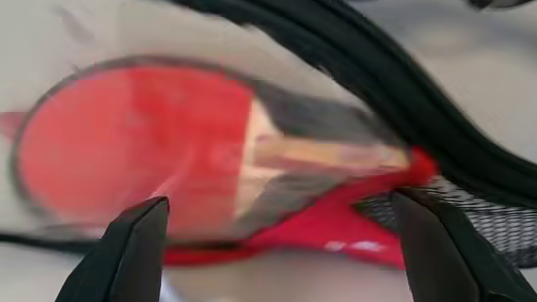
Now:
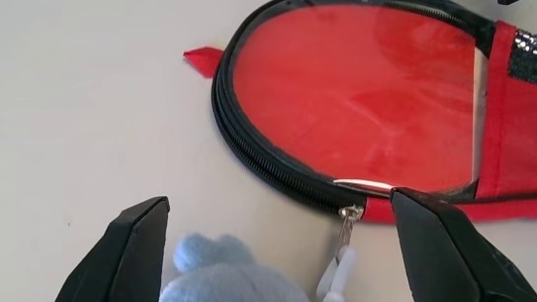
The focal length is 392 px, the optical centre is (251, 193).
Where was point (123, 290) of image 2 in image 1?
on the gripper
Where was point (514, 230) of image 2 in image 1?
hidden
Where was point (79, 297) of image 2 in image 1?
on the gripper
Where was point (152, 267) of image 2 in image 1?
on the gripper
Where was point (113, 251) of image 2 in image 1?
on the gripper
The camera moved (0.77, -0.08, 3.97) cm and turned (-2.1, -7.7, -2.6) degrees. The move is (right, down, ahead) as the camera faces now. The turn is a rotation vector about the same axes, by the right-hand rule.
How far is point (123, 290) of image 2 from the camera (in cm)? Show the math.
Same point in image 1: it moves with the camera, so can't triangulate
Depth by eye ≈ 8.8 cm
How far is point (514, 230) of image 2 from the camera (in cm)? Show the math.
Same point in image 1: hidden, so can't triangulate
Depth by eye ≈ 20.2 cm
